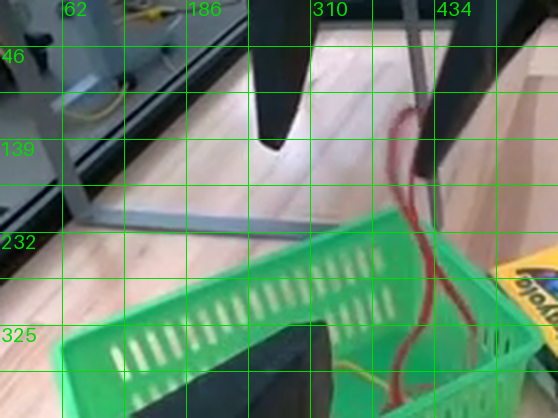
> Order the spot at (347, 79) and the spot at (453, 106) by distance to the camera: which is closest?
The spot at (453, 106)
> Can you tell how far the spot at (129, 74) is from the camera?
Roughly 3.042 meters
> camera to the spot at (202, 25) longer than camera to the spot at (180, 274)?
Yes
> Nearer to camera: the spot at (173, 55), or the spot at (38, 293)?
The spot at (38, 293)
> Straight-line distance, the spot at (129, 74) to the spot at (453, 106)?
Roughly 2.910 meters
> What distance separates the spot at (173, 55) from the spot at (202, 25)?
Roughly 0.219 meters
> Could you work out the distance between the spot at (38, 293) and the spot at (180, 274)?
Roughly 0.076 meters
